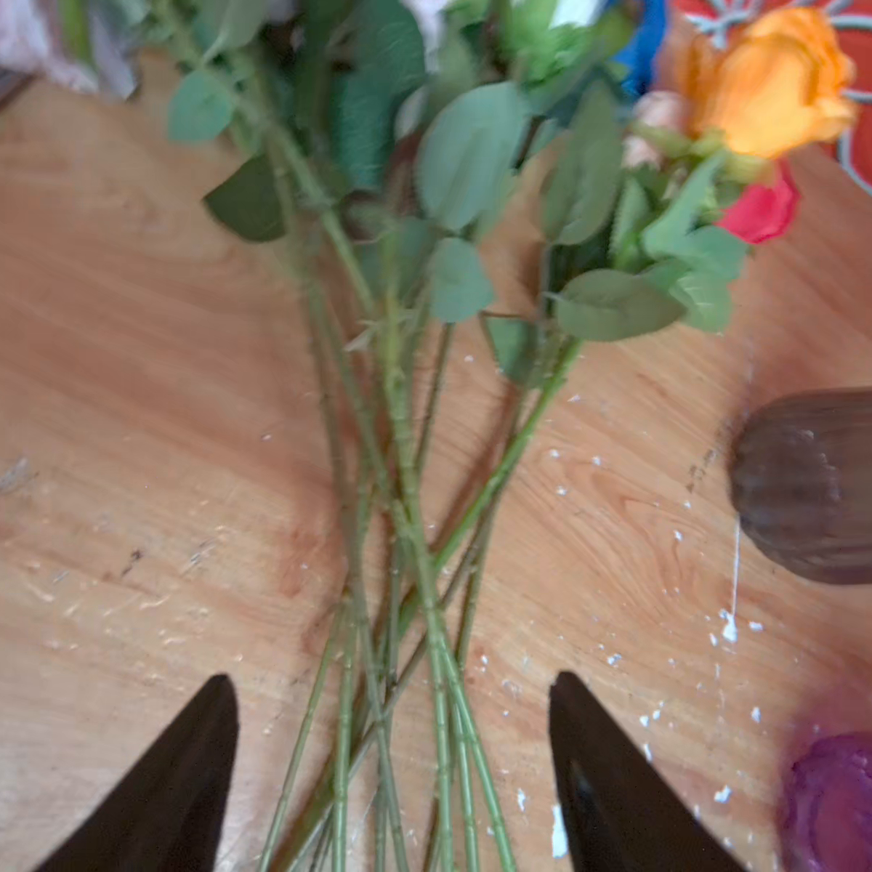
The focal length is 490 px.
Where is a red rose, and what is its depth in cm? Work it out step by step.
Position in the image: (757, 219)
Edge pixels: (739, 237), (792, 182)
Size in the image = √((792 - 739)² + (237 - 182)²) = 76 px
Physical size ≈ 3.8 cm
Depth = focal length · physical size / size in the image = 490 · 3.8 / 76 = 24.5 cm
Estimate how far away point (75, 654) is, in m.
0.168
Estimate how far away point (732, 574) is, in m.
0.280
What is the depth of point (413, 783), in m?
0.199
